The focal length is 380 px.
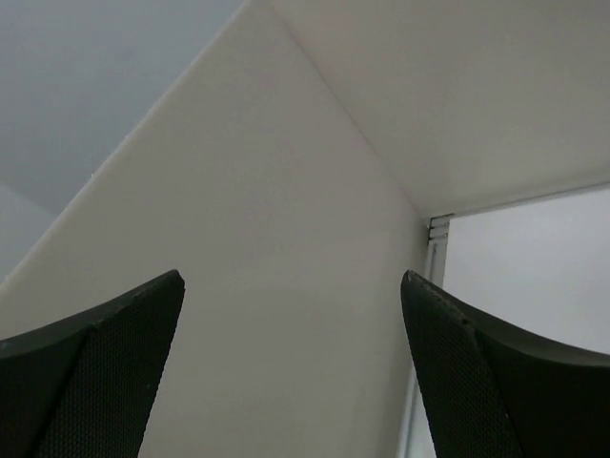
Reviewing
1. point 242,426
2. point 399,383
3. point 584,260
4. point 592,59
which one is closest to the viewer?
point 242,426

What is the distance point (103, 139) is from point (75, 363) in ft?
2.576

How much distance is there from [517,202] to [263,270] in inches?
19.80

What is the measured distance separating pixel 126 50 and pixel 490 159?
0.642 meters

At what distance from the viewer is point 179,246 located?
36.0 cm

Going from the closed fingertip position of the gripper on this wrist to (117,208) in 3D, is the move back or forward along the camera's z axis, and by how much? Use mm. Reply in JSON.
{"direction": "forward", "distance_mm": 168}

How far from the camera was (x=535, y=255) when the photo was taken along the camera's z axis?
0.595 metres

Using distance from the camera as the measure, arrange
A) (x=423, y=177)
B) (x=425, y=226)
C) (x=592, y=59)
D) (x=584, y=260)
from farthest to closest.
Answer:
(x=425, y=226) > (x=423, y=177) > (x=584, y=260) > (x=592, y=59)

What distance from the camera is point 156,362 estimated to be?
12.2 cm

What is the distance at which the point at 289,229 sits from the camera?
1.597ft

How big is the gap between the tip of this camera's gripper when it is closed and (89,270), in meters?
0.217

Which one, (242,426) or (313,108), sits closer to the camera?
(242,426)

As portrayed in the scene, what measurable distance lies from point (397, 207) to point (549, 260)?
0.880 ft

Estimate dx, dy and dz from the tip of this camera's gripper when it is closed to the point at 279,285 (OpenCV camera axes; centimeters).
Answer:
(-2.5, 4.8, 30.9)

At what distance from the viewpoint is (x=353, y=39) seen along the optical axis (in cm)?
53.7

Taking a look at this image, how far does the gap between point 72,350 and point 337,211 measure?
20.13 inches

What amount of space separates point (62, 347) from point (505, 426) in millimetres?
89

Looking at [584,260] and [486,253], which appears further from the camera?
[486,253]

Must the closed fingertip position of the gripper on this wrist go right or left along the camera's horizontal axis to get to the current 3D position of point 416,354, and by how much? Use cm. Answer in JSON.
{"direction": "right", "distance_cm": 4.3}

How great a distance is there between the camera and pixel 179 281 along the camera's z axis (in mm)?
145

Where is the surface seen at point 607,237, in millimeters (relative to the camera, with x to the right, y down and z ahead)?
(441, 7, 540)

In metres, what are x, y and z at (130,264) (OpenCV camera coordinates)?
(-0.150, 0.028, 0.319)

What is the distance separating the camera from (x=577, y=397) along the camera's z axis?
52mm

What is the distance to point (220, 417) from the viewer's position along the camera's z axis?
366mm

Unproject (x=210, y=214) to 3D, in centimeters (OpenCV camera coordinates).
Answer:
(-10.0, -1.9, 39.7)

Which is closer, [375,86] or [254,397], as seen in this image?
[254,397]

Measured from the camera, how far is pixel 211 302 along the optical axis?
380 mm
